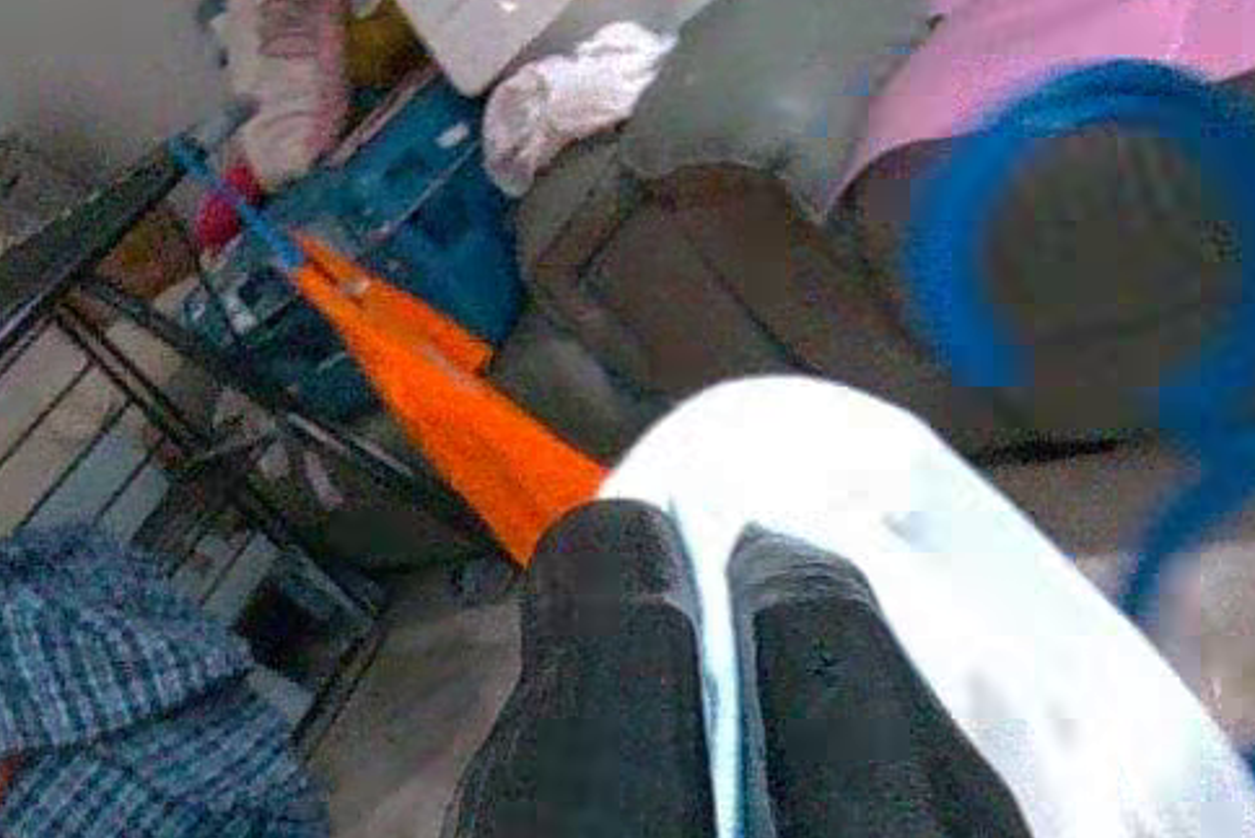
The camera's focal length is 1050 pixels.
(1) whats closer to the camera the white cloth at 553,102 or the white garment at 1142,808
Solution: white garment
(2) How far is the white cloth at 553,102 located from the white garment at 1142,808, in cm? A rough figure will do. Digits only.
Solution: 96
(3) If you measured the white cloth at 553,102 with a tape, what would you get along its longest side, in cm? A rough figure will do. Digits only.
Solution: 21
